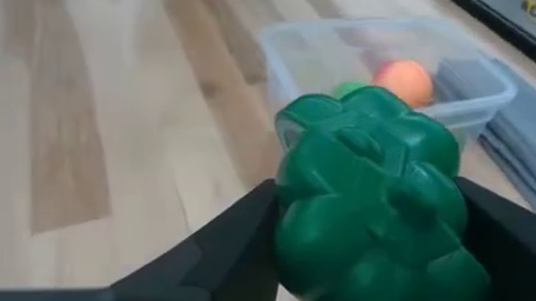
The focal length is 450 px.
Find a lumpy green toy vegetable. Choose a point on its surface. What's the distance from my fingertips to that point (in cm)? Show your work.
Where the fingertips would meet: at (365, 195), depth: about 10.9 cm
Lumpy green toy vegetable: at (379, 210), depth: about 8.0 cm
Forward = object depth - fingertip depth = 8.0 - 10.9 = -2.9 cm
Right of the fingertips: about 0.0 cm
Down from the fingertips: about -0.2 cm
Straight-line distance = sqrt(forward^2 + right^2 + down^2) = sqrt((-2.9)^2 + 0.0^2 + (-0.2)^2) = 2.9 cm
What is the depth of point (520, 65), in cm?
54.4
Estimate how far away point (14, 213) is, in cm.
27.9
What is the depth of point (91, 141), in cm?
33.5
